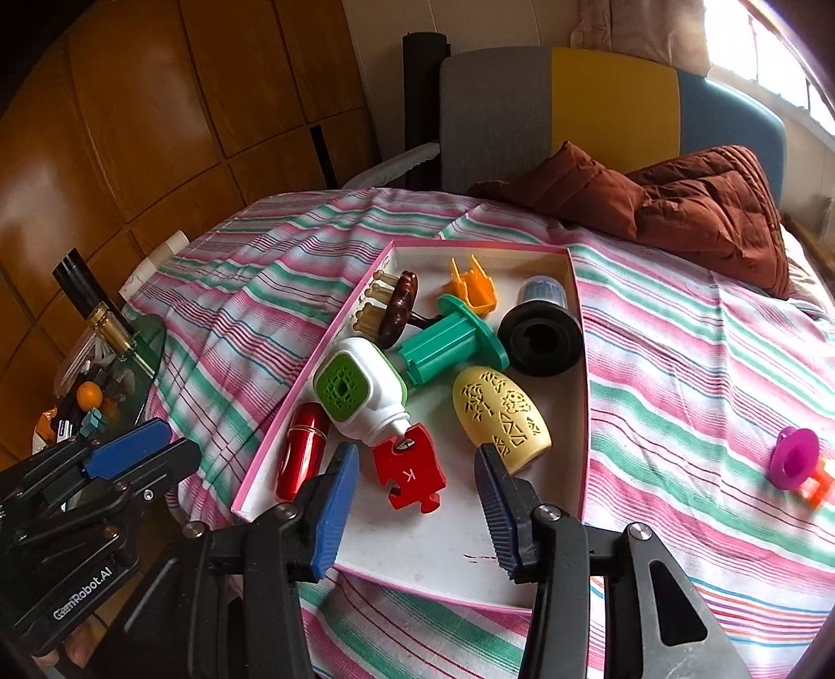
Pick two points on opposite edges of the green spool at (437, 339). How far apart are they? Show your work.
Real span ≈ 6.2 cm
Endpoints: (399, 347), (491, 329)
Span in the image = √((491 − 399)² + (347 − 329)²) = 94 px
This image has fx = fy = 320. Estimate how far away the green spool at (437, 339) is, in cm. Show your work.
Depth = focal length × real span / span in the image = 320 × 6.2 / 94 = 21.1 cm
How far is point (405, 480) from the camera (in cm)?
15.9
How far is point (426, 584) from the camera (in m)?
0.142
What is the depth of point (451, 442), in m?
0.197
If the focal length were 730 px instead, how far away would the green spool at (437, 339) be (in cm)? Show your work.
Depth = focal length × real span / span in the image = 730 × 6.2 / 94 = 48.1 cm
